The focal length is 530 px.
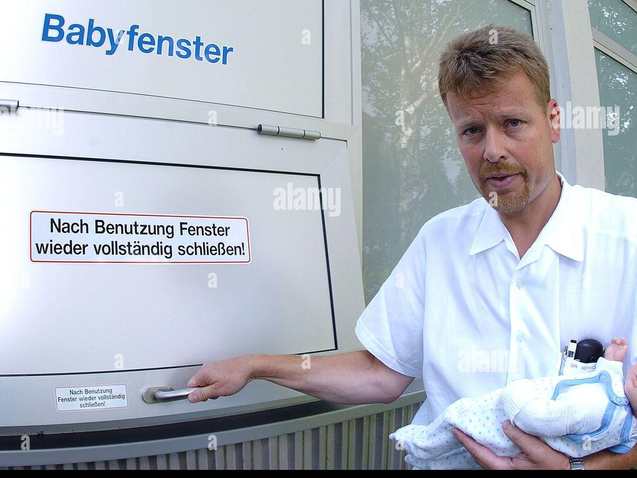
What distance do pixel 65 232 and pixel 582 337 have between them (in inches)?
51.8

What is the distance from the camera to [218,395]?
1.38 m

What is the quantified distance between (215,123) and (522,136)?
848mm

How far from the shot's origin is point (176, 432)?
144 cm

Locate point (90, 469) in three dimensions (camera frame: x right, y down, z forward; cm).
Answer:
(-57, 58, 132)

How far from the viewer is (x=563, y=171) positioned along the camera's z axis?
3.69m

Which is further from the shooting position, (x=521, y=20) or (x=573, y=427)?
(x=521, y=20)

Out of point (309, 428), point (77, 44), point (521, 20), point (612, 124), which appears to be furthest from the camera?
point (612, 124)

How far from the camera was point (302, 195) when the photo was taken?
66.4 inches

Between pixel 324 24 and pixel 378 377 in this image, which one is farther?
pixel 324 24

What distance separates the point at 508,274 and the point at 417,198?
109cm

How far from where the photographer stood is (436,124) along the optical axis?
2554 mm

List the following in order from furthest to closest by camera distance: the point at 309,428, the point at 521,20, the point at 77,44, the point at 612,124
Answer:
the point at 612,124, the point at 521,20, the point at 309,428, the point at 77,44

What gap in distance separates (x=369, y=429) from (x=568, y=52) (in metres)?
2.90

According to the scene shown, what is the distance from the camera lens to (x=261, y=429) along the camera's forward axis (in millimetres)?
1554

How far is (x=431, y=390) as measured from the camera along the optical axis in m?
1.47

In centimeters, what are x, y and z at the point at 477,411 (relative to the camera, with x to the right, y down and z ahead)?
(37, 40, 124)

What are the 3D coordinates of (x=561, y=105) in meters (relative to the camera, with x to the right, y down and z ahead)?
(1.66, -0.92, 3.64)

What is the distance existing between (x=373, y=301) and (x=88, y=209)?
33.0 inches

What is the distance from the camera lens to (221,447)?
4.90ft

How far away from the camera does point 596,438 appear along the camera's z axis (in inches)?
45.7

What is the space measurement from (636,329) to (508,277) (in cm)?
31

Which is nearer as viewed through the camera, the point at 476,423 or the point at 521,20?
the point at 476,423
